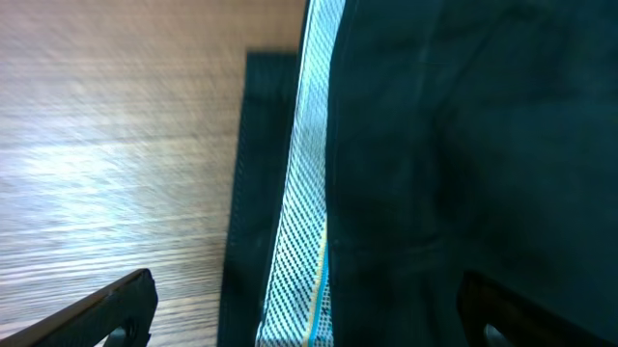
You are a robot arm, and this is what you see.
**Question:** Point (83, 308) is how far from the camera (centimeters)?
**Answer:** 6.8

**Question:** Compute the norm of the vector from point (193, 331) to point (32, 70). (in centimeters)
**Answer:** 13.5

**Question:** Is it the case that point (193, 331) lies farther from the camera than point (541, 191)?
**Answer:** No.

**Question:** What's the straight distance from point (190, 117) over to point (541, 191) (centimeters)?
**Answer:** 18.9

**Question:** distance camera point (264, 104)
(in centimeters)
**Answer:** 15.1

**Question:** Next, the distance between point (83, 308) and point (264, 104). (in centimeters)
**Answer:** 10.8

